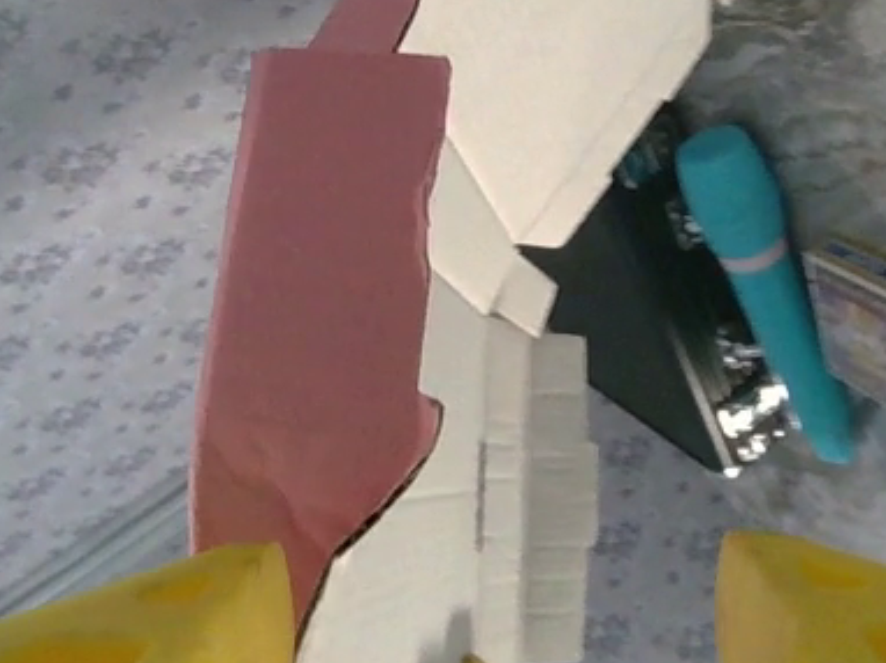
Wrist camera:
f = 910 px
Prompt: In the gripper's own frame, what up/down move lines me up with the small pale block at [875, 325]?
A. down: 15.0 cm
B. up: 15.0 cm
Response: A

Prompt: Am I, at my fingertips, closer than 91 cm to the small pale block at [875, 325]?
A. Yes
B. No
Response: A

